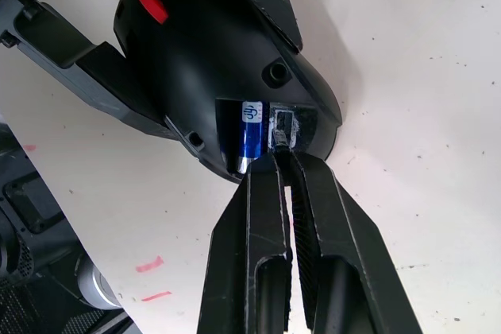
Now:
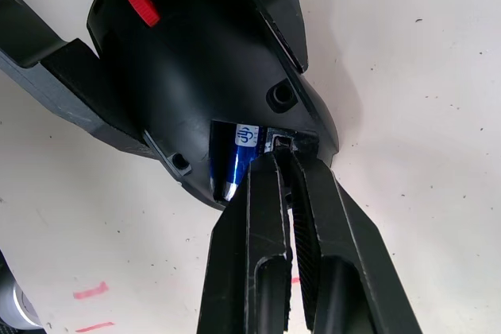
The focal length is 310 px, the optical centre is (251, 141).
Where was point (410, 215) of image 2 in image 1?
[428, 175]
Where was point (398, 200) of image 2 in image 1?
[413, 162]
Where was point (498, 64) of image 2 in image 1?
[500, 15]
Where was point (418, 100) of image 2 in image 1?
[420, 62]
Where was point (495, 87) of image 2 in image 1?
[500, 38]
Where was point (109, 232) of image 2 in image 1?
[158, 212]
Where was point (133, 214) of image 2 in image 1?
[176, 194]
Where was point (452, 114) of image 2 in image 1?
[457, 71]
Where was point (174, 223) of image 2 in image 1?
[210, 200]
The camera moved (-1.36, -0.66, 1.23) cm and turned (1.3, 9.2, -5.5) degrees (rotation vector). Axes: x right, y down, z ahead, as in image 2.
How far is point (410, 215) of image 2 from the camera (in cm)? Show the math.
Same point in image 1: (428, 175)
Lens distortion: small
Corrected for the turn = (428, 175) rotated by (-1.3, -9.2, 5.5) degrees = (364, 193)
Parallax in x = 364 − 410 = -46 px
Pixels from centre = 364 − 251 = 113 px
Depth = (focal length × move right − pixels from centre × move ahead) ÷ parallax = (310 × (-1.36) − 113 × 1.23) ÷ (-46) = (-421.6 − 138.99) ÷ (-46) = -560.59 ÷ (-46) = 12.2 cm
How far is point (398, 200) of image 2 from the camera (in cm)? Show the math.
Same point in image 1: (413, 162)
Lens distortion: small
Corrected for the turn = (413, 162) rotated by (-1.3, -9.2, 5.5) degrees = (352, 180)
Parallax in x = 352 − 398 = -46 px
Pixels from centre = 352 − 251 = 101 px
Depth = (focal length × move right − pixels from centre × move ahead) ÷ parallax = (310 × (-1.36) − 101 × 1.23) ÷ (-46) = (-421.6 − 124.23) ÷ (-46) = -545.83 ÷ (-46) = 11.9 cm
